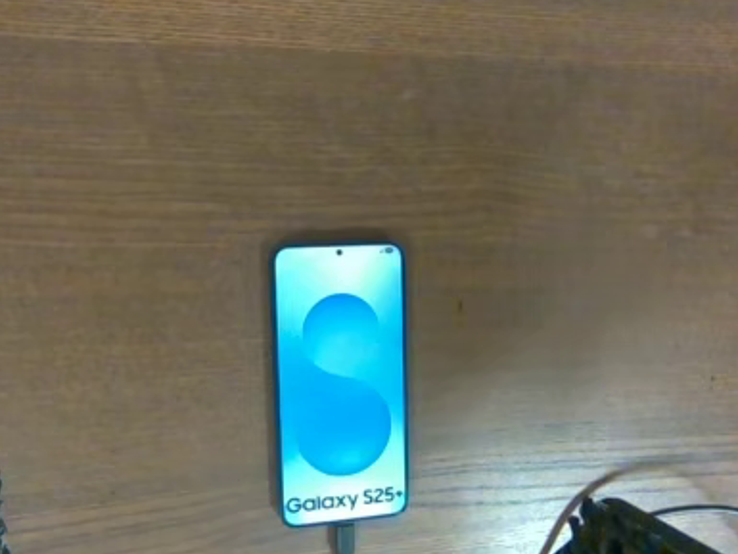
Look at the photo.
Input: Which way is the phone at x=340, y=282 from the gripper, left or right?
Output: Right
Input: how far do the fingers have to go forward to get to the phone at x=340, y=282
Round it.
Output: Around 24 cm
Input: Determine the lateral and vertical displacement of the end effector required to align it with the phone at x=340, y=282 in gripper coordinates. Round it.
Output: 2 cm right / 7 cm down
